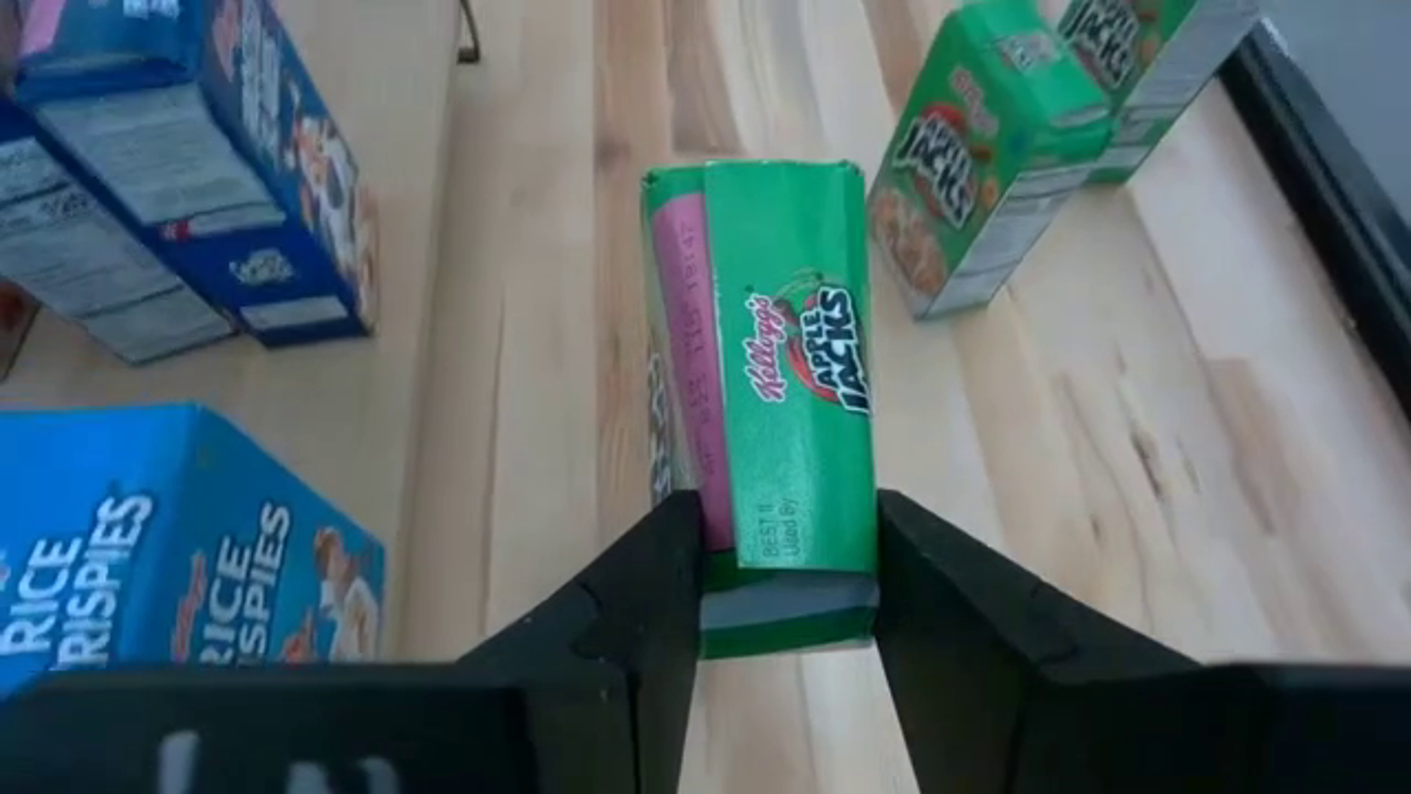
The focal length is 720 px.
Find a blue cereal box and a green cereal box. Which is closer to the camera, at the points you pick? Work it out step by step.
Blue cereal box: pixel (164, 84), depth ≈ 17.4 cm
Green cereal box: pixel (752, 223), depth ≈ 11.1 cm
Comparison: 11.1 < 17.4
Closer to the camera: green cereal box
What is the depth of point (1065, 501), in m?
0.323
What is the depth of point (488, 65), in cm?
42.2
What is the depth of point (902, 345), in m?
0.355
